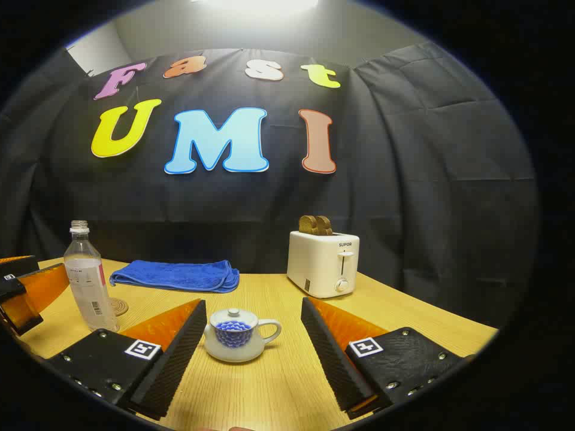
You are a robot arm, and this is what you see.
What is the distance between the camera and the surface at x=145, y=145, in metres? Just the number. 0.503
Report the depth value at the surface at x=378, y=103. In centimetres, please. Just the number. 75.2
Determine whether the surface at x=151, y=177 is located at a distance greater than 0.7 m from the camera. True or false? False.
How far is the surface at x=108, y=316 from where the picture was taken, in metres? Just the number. 0.138
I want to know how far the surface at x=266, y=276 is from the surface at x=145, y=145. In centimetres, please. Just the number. 67.5
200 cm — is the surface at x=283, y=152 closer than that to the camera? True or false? True.
